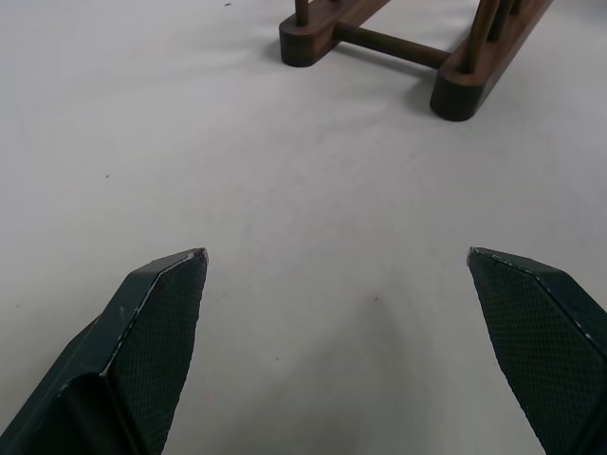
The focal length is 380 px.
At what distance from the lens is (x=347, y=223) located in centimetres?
14.6

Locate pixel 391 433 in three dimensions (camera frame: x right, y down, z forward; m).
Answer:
(0.024, 0.055, 0.100)

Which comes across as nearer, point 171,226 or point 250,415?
point 250,415

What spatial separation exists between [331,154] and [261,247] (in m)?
0.06

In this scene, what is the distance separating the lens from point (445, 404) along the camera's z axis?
0.10 meters

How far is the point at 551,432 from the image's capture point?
2.68 inches

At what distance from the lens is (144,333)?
0.216 ft

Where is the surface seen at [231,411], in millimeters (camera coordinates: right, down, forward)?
(-20, 51, 103)

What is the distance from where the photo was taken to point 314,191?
156 millimetres

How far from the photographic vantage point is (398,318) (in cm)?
12.1

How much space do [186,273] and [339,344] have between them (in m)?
0.05

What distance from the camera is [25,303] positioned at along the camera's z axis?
123 millimetres

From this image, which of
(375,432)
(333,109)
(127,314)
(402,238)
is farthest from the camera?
(333,109)

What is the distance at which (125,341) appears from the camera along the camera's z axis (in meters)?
0.06

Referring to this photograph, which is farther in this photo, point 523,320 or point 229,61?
point 229,61

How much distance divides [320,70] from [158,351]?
0.19 meters

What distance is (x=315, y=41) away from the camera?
0.21 m

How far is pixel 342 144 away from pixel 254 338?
99 mm

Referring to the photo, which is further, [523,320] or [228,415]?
[228,415]

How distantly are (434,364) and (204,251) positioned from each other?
7.5 centimetres

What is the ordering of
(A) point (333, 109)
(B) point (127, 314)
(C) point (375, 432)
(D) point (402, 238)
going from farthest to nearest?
(A) point (333, 109), (D) point (402, 238), (C) point (375, 432), (B) point (127, 314)

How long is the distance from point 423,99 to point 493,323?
14.2 centimetres

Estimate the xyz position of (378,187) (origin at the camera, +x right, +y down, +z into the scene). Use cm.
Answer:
(3.2, -1.7, 15.8)
